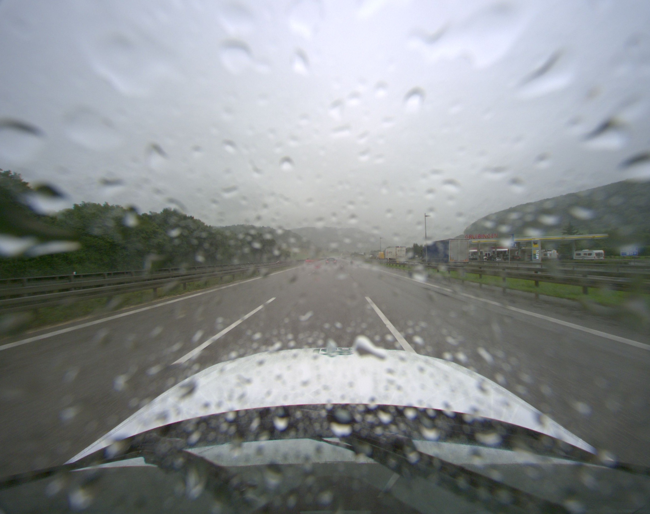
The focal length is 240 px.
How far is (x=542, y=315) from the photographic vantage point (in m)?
6.02

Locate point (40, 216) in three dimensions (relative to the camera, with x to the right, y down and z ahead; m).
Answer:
(-32.85, -4.38, 27.65)

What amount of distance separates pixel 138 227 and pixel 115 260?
26.5 ft

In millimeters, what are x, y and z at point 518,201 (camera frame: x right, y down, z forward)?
(13924, -3898, 17916)

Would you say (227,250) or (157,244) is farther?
(227,250)

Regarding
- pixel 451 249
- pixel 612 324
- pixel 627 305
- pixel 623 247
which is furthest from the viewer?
pixel 623 247

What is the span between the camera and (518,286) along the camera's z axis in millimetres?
10906

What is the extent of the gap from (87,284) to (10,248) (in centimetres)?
2937

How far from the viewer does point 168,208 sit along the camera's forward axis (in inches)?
1958

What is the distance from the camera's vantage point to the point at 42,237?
25544 mm

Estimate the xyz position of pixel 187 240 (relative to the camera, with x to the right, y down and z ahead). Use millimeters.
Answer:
(-28832, -2981, 49330)

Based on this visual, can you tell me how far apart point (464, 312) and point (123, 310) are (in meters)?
10.2

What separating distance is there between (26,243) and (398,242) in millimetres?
60021

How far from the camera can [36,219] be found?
2686cm

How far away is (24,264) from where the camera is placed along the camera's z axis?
78.0ft

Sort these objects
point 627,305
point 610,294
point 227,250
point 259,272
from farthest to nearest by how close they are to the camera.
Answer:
point 227,250
point 259,272
point 610,294
point 627,305

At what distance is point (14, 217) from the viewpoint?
2347cm

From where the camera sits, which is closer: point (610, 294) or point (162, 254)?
point (610, 294)

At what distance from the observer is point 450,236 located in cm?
3184

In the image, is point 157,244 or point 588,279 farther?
point 157,244

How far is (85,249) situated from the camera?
2997cm

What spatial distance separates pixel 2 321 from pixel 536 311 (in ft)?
45.4

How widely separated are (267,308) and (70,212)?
4649cm
